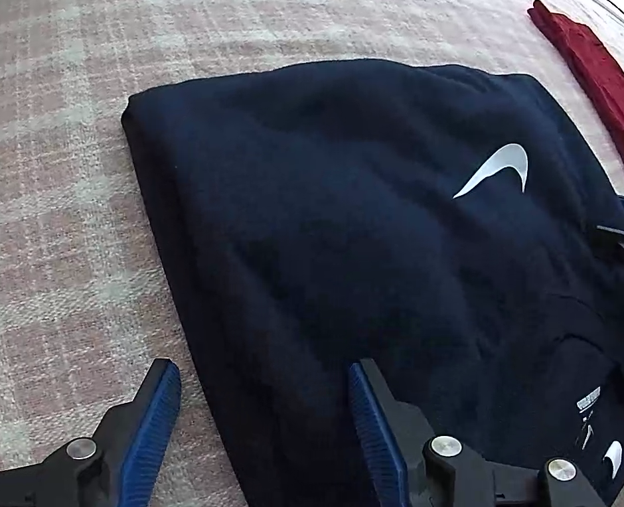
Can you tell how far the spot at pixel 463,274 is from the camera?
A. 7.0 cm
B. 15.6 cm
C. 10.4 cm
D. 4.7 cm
B
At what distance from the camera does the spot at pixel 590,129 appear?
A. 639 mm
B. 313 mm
B
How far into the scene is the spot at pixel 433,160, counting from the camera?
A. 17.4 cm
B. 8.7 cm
A
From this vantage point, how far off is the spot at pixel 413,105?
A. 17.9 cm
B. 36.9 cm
A
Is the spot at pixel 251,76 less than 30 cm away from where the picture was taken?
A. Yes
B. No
A
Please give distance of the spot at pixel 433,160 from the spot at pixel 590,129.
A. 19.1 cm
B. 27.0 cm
B
